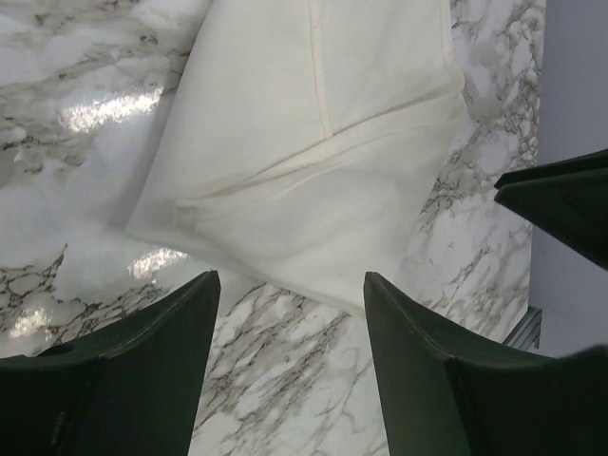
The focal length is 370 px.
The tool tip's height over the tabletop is 9.2 cm.
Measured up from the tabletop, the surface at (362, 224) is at 1.6 cm.
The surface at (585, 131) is 5.0 cm above the tabletop.
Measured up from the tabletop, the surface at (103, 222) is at 0.0 cm.
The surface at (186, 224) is 1.9 cm above the tabletop.
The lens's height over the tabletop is 20.2 cm.
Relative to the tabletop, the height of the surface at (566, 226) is 13.7 cm.
